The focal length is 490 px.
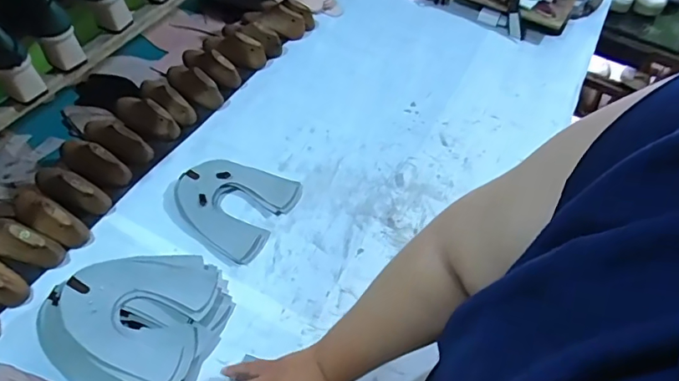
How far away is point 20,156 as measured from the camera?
975 millimetres

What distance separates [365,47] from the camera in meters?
1.04

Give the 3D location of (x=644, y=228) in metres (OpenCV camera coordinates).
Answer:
(0.138, 0.017, 0.220)

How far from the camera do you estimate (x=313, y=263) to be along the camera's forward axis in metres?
0.72

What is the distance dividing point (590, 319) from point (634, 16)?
56.19 inches

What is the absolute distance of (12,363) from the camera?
0.60m

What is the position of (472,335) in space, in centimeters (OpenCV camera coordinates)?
(9.2, 10.0, 33.6)

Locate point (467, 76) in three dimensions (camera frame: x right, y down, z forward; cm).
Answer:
(25.9, -23.0, 98.2)

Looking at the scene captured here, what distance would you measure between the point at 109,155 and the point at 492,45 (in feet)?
2.65

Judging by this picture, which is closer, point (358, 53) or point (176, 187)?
point (176, 187)

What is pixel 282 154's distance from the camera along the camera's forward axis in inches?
32.71

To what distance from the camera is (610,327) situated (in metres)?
0.22

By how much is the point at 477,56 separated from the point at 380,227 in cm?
49.3

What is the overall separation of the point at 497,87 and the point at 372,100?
26.0 cm

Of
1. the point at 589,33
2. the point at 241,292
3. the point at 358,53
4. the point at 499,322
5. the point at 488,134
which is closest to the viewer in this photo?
the point at 499,322

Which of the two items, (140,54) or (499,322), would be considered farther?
(140,54)

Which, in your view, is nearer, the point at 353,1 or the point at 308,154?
the point at 308,154

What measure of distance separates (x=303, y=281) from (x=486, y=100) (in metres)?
0.52

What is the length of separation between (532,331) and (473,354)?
0.07m

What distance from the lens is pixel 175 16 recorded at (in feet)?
4.16

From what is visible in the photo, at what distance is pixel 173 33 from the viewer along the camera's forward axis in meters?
1.23

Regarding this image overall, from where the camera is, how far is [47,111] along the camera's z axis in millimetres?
1048

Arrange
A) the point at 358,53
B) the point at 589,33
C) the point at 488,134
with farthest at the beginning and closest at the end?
the point at 589,33, the point at 358,53, the point at 488,134
